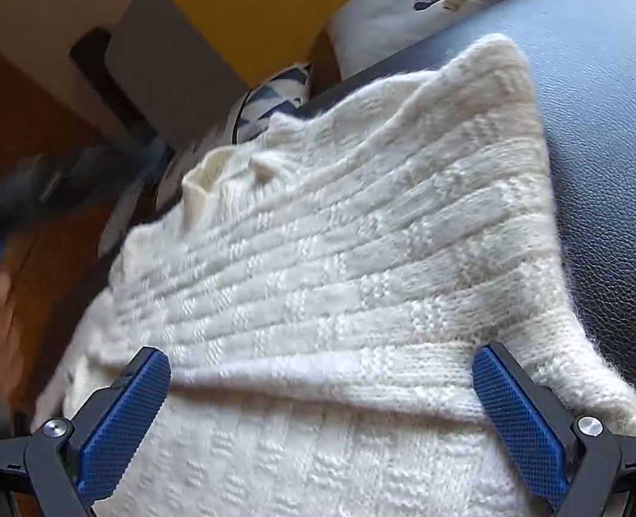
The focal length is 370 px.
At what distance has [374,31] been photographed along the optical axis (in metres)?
0.51

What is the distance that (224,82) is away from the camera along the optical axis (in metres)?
0.86

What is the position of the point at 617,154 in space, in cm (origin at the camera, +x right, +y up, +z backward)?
(11.6, 3.8, -10.3)

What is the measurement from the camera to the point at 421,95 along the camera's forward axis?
14.9cm

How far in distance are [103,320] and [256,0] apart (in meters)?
0.74

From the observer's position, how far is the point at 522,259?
0.330 ft

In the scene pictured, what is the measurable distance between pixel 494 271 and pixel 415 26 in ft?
1.66

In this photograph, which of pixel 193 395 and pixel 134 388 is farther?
pixel 193 395

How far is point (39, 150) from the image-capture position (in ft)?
3.73

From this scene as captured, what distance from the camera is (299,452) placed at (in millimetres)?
125

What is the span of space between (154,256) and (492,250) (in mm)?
299

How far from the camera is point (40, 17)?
2.896 feet

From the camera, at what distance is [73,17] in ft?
2.99

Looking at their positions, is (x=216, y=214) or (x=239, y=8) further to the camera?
(x=239, y=8)

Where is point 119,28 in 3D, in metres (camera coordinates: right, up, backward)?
(-0.587, 0.667, -0.806)

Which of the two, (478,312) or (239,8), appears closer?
(478,312)

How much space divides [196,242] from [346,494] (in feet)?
0.69

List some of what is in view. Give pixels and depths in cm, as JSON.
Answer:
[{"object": "sweater", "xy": [356, 275], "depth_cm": 15.4}]
